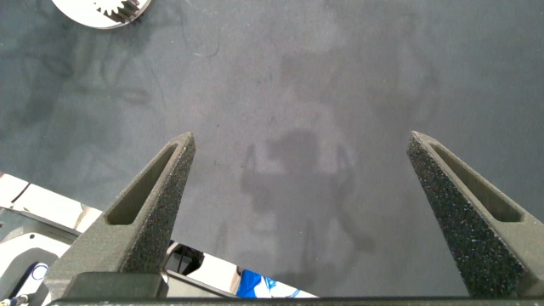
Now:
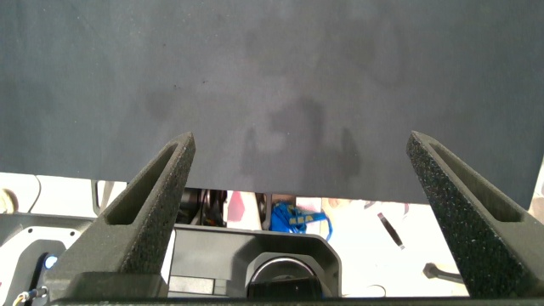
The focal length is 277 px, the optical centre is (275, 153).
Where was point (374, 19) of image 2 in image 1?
[401, 160]
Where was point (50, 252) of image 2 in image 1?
[41, 262]
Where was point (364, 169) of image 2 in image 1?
[357, 281]
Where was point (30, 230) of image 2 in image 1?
[31, 236]
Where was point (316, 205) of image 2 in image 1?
hidden
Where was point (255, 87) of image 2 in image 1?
[284, 184]
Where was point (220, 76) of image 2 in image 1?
[257, 166]
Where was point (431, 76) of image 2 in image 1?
[436, 220]
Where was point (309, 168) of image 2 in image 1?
[309, 266]
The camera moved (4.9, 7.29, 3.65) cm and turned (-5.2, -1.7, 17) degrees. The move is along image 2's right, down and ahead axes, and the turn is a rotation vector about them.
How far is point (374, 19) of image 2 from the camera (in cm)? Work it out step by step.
Match in image 1: (401, 160)
Lens distortion: small
Without the rotation = (401, 160) rotated by (5.2, 1.7, -17) degrees = (405, 96)
Parallax in y = 96 - 19 = 77 px
Pixels from centre = 96 - 153 = -57 px
Depth = (focal length * move down - pixels from centre * move ahead) / parallax = (277 * 7.29 - (-57) * 3.65) / 77 = (2019.33 - (-208.05)) / 77 = 2227.38 / 77 = 28.9 cm
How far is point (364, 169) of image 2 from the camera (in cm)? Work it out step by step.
Match in image 1: (357, 281)
Lens distortion: small
Without the rotation = (357, 281) rotated by (5.2, 1.7, -17) degrees = (393, 224)
Parallax in y = 224 - 169 = 55 px
Pixels from centre = 224 - 153 = 71 px
Depth = (focal length * move down - pixels from centre * move ahead) / parallax = (277 * 7.29 - 71 * 3.65) / 55 = (2019.33 - 259.15) / 55 = 1760.18 / 55 = 32.0 cm
